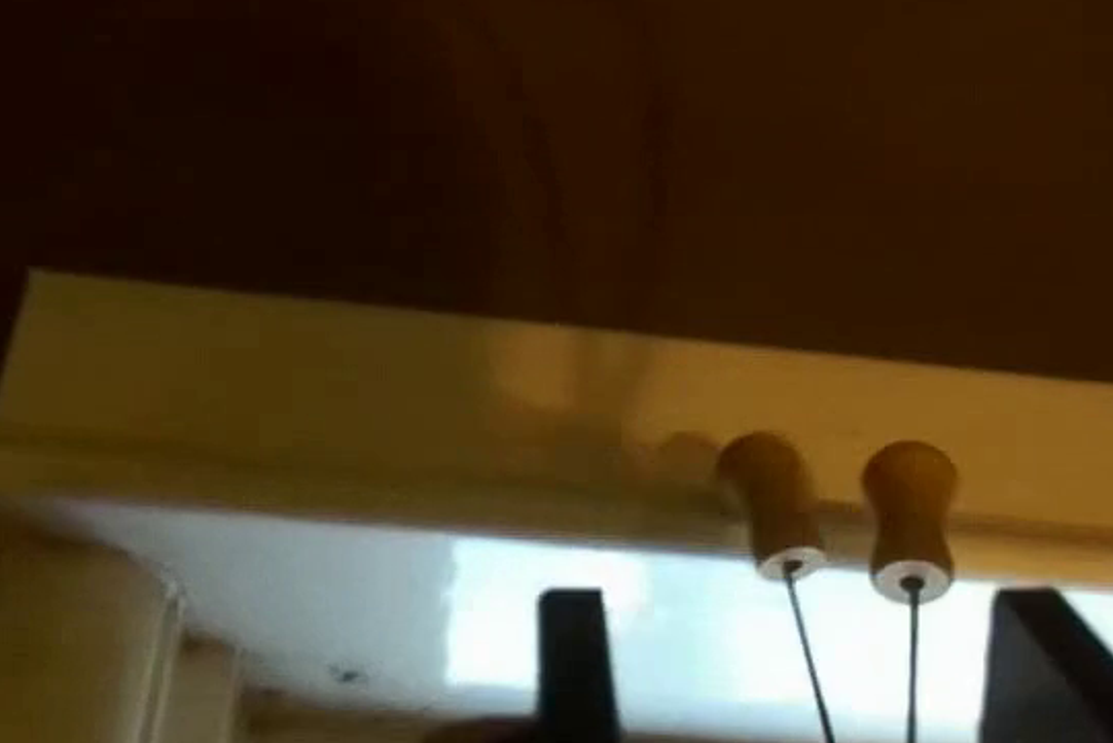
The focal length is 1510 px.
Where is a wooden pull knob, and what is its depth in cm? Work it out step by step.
Pixel: (910, 478)
Edges: (909, 441), (909, 593)
Apparent size = 593 - 441 = 152 px
Real size ≈ 3.4 cm
Depth = focal length · real size / apparent size = 1510 · 3.4 / 152 = 33.8 cm
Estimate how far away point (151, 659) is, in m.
0.32
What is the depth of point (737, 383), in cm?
36.4
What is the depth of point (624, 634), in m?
0.35
